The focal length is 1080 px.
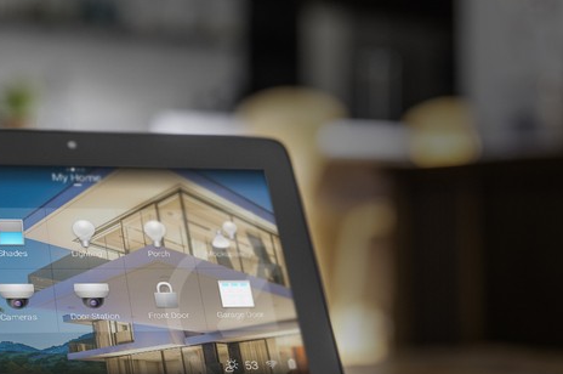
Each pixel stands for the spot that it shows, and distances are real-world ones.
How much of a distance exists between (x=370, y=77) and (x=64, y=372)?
738cm

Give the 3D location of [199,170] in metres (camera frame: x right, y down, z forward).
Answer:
(-0.04, -0.01, 0.55)

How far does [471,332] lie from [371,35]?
5801 millimetres

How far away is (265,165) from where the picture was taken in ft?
1.84

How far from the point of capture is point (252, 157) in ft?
1.84

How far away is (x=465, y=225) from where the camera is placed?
216 cm

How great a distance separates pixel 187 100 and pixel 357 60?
146cm

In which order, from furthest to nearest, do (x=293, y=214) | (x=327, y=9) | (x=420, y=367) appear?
(x=327, y=9), (x=420, y=367), (x=293, y=214)

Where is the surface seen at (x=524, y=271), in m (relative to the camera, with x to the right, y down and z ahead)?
(0.46, 0.16, 2.08)

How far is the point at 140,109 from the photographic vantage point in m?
6.65

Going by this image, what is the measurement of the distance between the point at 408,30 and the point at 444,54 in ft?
1.32

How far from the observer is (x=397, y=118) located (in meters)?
8.01

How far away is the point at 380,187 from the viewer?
4.87 metres

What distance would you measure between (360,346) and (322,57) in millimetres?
3411

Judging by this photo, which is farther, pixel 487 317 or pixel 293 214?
pixel 487 317

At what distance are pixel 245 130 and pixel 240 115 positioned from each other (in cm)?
238

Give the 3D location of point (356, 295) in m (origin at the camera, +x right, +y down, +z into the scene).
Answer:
(0.32, 0.47, 4.67)

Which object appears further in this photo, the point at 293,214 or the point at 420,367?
the point at 420,367

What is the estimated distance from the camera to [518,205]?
2112 millimetres

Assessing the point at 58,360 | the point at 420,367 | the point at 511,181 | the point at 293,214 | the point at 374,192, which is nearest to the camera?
the point at 58,360

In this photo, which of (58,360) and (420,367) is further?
(420,367)

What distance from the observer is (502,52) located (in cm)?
276

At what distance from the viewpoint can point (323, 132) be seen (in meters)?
5.77
